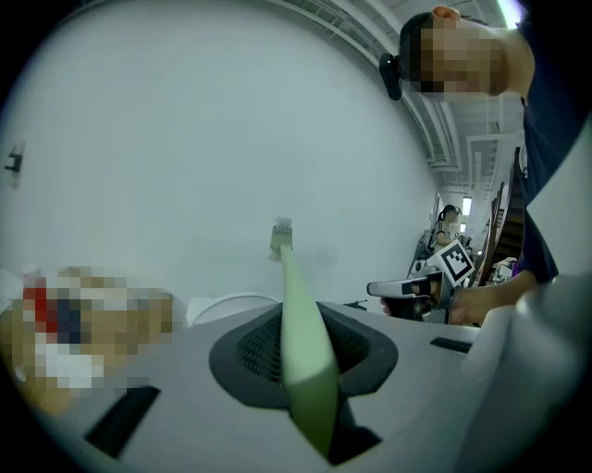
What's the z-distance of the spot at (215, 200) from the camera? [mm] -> 466 millimeters.
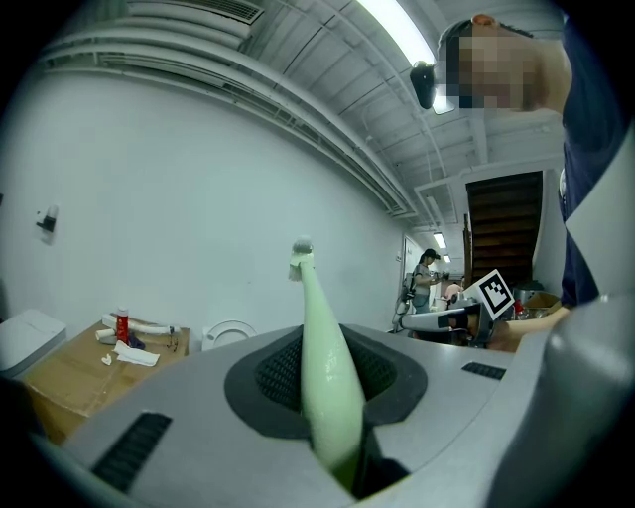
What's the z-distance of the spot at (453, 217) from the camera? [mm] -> 2452 millimeters.
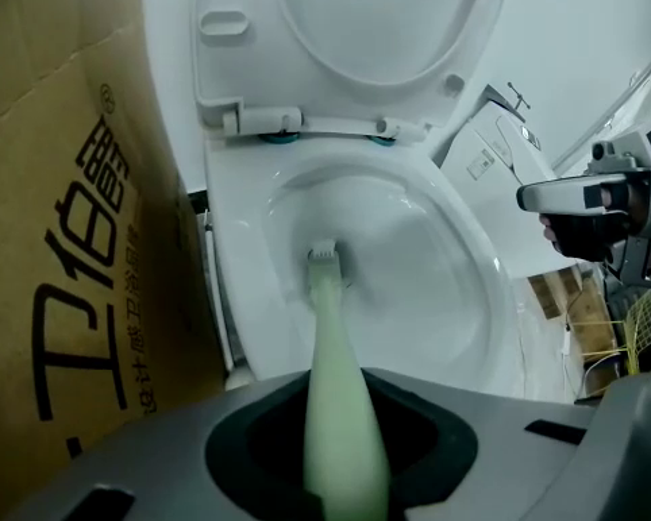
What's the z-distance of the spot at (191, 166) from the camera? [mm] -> 450 millimeters.
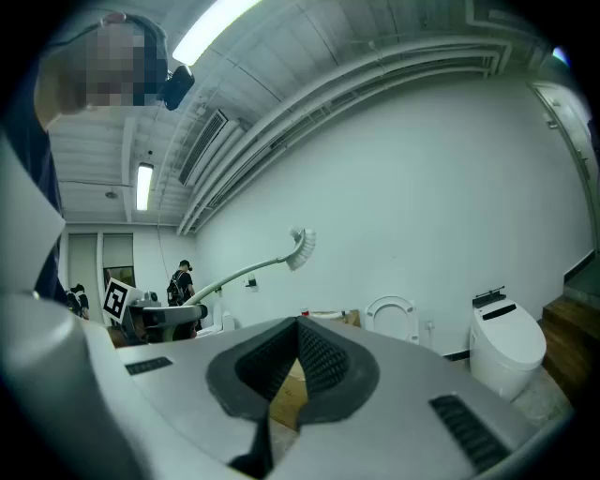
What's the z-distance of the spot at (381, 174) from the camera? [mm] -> 1009 millimeters.
